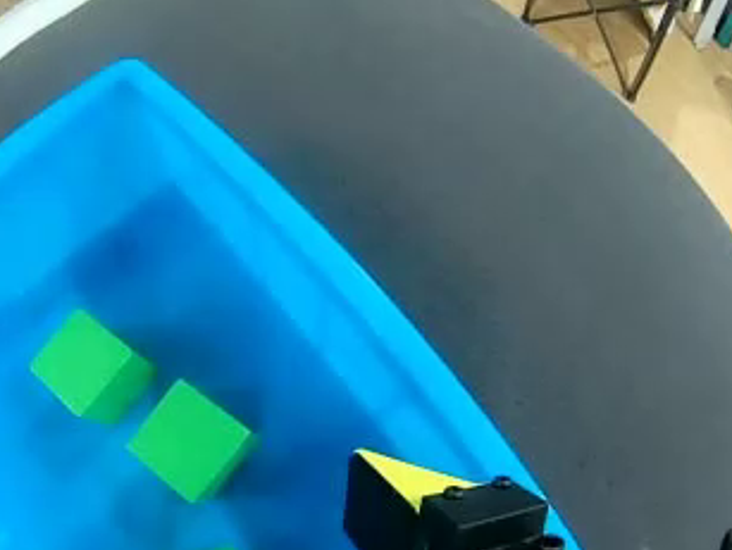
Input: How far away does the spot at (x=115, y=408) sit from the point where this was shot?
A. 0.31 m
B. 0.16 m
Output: B.
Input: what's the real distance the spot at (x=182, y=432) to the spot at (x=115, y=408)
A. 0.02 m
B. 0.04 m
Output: B.
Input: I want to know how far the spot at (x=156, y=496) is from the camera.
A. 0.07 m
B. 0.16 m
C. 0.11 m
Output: B.
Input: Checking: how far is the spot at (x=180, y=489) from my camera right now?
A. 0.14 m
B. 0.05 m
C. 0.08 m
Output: A.
